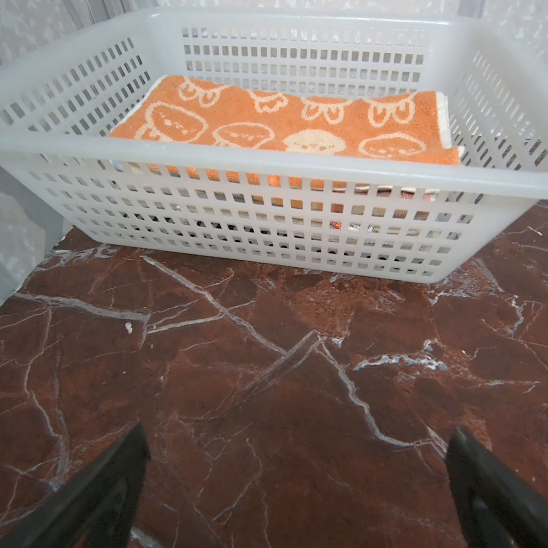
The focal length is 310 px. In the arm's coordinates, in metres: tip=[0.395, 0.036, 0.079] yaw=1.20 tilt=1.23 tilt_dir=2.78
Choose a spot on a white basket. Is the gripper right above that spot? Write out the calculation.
White basket: pixel (398, 219)
Spot straight below the gripper: (296, 498)
Offset right in the picture: about 0.055 m
Offset up in the picture: about 0.099 m
Picture right, in the arm's axes = (cos(yaw), sin(yaw)) = (cos(1.20), sin(1.20)) = (0.362, 0.932)
Picture up, in the arm's axes = (-sin(yaw), cos(yaw)) = (-0.932, 0.362)
Move = offset right * picture right + offset up * picture up = 0.055 * (0.362, 0.932) + 0.099 * (-0.932, 0.362) = (-0.072, 0.087) m
Goal = tip + move = (0.395, 0.036) + (-0.072, 0.087) = (0.323, 0.123) m
Distance to move = sqrt((-0.072)^2 + 0.087^2) = 0.113 m
Lined up (within 0.02 m)? 0.113 >= 0.02, so no
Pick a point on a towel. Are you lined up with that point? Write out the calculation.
Towel: pixel (194, 111)
Spot straight below the gripper: (296, 498)
Offset right in the picture: about -0.087 m
Offset up in the picture: about 0.260 m
Picture right, in the arm's axes = (cos(yaw), sin(yaw)) = (cos(1.20), sin(1.20)) = (0.362, 0.932)
Picture up, in the arm's axes = (-sin(yaw), cos(yaw)) = (-0.932, 0.362)
Move = offset right * picture right + offset up * picture up = -0.087 * (0.362, 0.932) + 0.260 * (-0.932, 0.362) = (-0.274, 0.013) m
Goal = tip + move = (0.395, 0.036) + (-0.274, 0.013) = (0.121, 0.049) m
Distance to move = sqrt((-0.274)^2 + 0.013^2) = 0.274 m
Lined up (within 0.02 m)? 0.274 >= 0.02, so no
